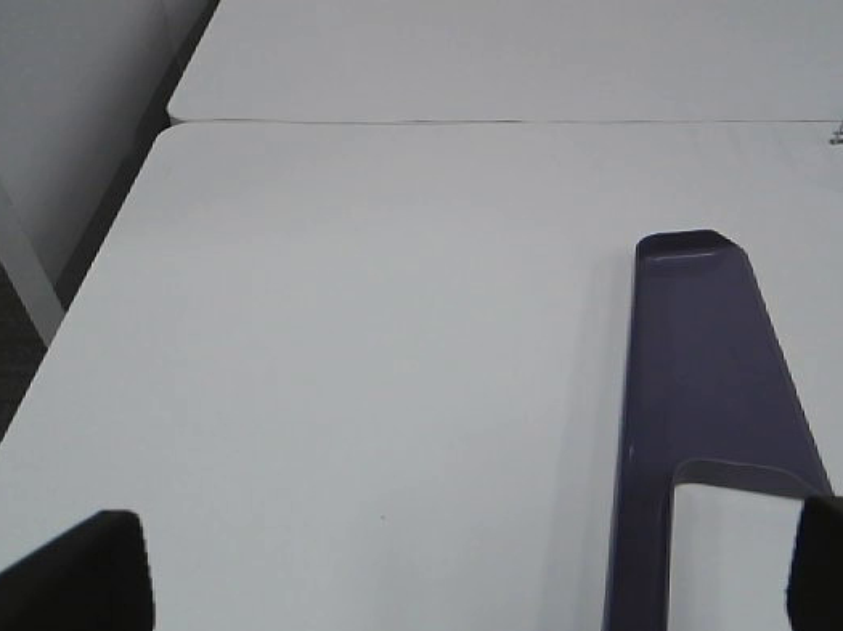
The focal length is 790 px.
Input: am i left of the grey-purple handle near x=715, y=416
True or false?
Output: True
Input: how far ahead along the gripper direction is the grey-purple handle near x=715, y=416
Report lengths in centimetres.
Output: 32.4 centimeters
